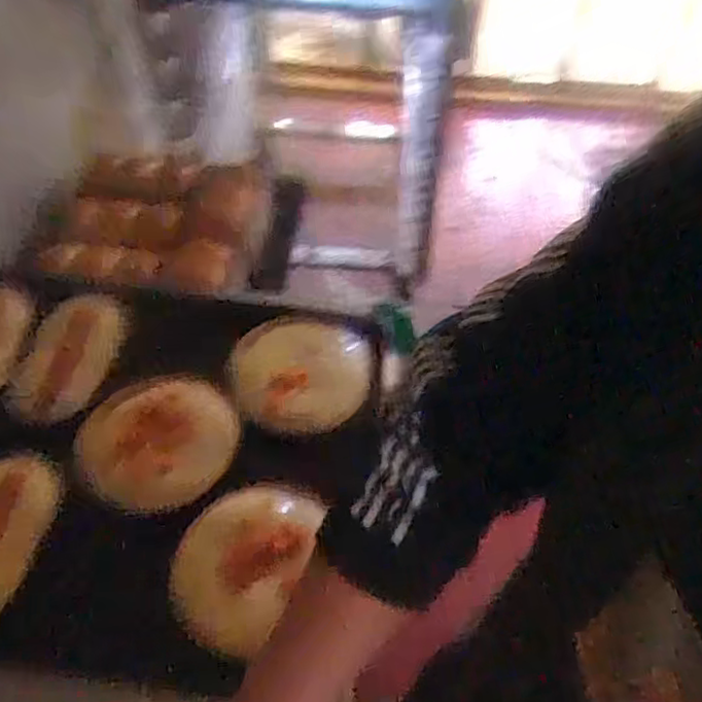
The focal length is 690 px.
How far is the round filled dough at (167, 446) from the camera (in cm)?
67.7
